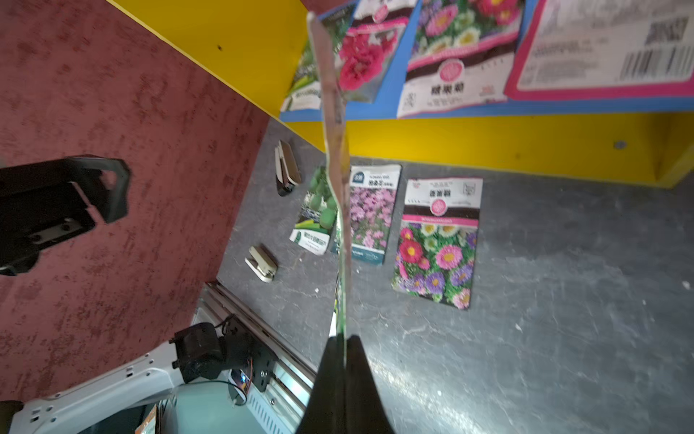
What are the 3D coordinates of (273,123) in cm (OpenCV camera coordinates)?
(-21.6, -26.1, 76.8)

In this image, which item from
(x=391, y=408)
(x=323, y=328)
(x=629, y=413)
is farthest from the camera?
(x=323, y=328)

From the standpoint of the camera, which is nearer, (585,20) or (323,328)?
(585,20)

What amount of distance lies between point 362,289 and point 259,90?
0.37 meters

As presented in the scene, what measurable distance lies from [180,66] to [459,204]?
0.77 metres

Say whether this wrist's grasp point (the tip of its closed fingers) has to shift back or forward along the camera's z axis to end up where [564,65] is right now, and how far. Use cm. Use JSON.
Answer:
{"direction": "forward", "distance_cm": 9.9}

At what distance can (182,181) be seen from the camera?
69.2 centimetres

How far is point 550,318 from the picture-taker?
26.8 centimetres

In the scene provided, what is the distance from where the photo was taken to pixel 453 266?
340 mm

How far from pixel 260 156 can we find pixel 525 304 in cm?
72.7

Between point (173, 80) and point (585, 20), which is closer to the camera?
point (585, 20)

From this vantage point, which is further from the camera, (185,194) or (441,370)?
(185,194)

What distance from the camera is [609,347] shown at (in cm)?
23.7

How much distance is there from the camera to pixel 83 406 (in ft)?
1.18

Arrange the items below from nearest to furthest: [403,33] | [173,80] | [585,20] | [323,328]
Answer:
1. [585,20]
2. [403,33]
3. [323,328]
4. [173,80]

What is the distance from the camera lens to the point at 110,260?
1.963 ft

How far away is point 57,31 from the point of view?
1.616ft

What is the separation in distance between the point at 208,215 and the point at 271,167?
251 mm

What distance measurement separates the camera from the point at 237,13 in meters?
0.38

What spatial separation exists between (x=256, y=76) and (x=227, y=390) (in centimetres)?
63.4

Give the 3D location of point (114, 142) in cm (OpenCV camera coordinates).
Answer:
(-54.2, -15.4, 57.5)

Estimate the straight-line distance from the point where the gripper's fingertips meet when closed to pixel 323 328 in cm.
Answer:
38.8

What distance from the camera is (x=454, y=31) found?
264 millimetres

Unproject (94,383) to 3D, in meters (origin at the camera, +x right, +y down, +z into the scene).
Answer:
(-0.394, 0.254, 0.386)

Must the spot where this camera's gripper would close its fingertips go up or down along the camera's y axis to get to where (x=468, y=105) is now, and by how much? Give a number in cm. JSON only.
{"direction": "up", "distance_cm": 14.7}

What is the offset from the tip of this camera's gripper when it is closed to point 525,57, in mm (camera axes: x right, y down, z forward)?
(159, -177, 117)

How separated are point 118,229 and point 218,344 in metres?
0.39
